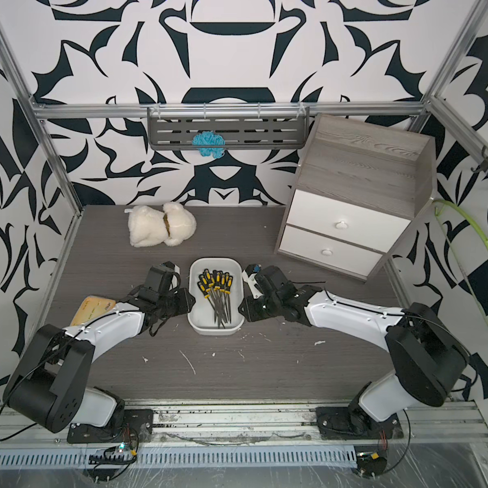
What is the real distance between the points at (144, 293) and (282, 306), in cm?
31.6
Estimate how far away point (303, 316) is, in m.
0.637
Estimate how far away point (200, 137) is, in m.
0.923
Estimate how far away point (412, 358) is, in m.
0.447
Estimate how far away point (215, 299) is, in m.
0.961
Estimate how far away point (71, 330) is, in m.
0.492
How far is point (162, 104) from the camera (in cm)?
94.1
